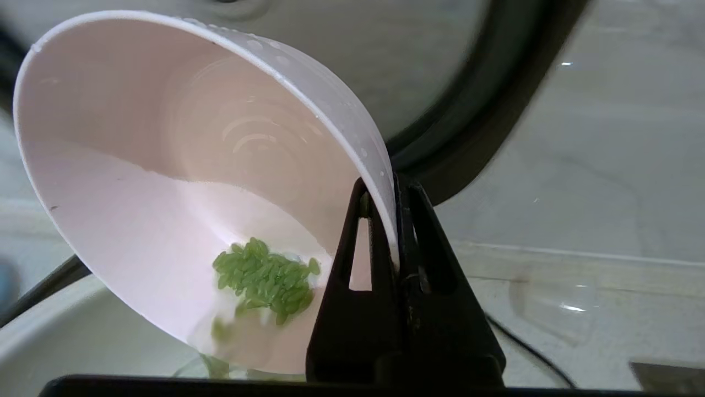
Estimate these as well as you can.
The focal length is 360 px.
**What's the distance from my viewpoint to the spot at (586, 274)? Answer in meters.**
0.425m

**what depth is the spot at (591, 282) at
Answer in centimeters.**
42.5cm

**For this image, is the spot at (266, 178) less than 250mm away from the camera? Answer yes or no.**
yes

